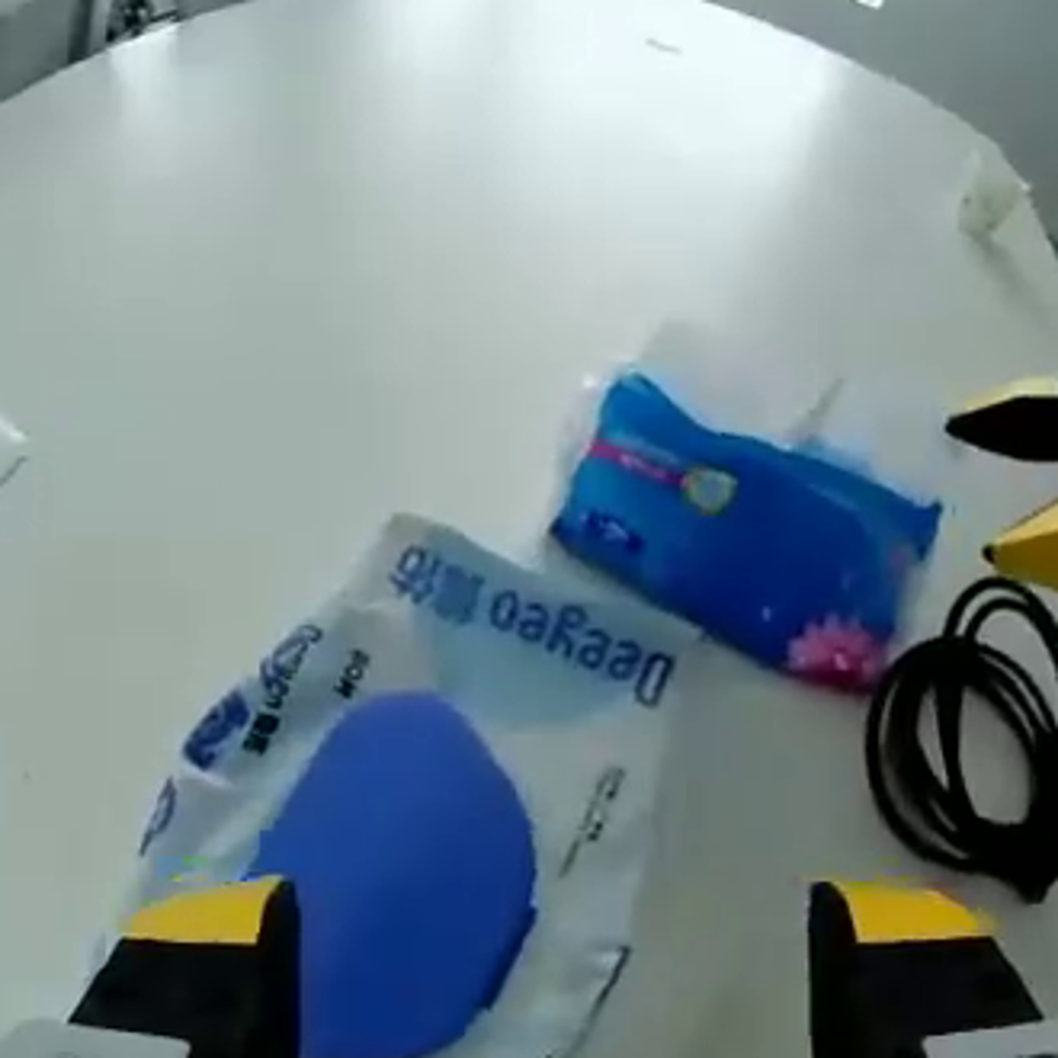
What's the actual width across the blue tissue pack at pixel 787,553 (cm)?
about 7.2 cm
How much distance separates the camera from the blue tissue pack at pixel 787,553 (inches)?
about 9.3 in
